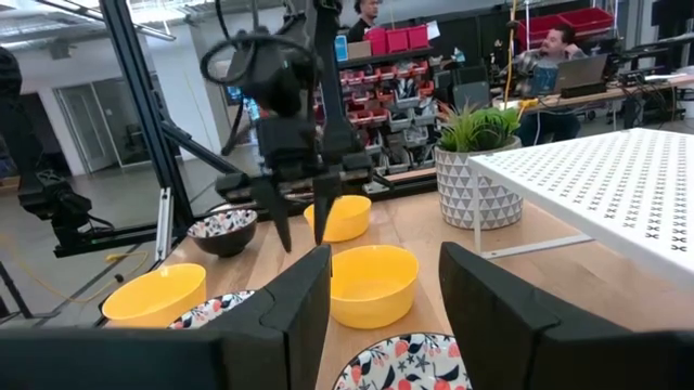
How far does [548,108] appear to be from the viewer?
217.5 cm

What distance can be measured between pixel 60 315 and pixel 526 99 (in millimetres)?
3271

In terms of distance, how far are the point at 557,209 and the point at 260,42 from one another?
32.9cm

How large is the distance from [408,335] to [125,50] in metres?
0.701

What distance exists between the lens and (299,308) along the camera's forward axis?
0.217 ft

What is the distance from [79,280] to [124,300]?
8.628 feet

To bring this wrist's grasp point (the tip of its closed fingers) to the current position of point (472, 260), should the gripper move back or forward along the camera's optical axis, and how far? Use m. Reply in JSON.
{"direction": "back", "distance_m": 0.018}

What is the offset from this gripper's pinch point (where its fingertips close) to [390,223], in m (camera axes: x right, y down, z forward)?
(0.063, 0.028, 0.518)

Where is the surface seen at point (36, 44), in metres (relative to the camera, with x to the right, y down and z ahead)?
(-3.821, -1.864, 4.263)

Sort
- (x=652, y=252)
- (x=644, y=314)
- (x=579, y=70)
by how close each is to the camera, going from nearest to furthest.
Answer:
(x=652, y=252), (x=644, y=314), (x=579, y=70)

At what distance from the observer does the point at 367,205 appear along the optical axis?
62.1 centimetres

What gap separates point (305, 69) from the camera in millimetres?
426

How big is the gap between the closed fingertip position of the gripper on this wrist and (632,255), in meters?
0.176

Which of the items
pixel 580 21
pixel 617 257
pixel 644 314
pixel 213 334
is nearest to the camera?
pixel 213 334

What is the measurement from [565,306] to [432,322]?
0.321 meters

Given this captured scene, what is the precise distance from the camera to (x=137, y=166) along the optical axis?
483.3 cm

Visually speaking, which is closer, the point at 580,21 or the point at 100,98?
the point at 580,21

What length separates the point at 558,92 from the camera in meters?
2.281

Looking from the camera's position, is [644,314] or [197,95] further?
[197,95]

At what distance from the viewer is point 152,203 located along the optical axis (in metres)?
3.154

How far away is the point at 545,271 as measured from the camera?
41.3cm

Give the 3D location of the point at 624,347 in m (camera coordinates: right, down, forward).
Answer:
(0.034, 0.018, 0.043)

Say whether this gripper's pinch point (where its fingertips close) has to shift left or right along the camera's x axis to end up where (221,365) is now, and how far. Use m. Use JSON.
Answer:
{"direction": "left", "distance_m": 0.024}

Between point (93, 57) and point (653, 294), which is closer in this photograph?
point (653, 294)

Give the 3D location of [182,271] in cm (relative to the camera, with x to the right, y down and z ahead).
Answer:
(-22.6, 10.0, 47.6)

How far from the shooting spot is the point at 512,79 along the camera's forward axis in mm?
2567

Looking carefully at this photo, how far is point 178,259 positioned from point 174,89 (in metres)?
4.790
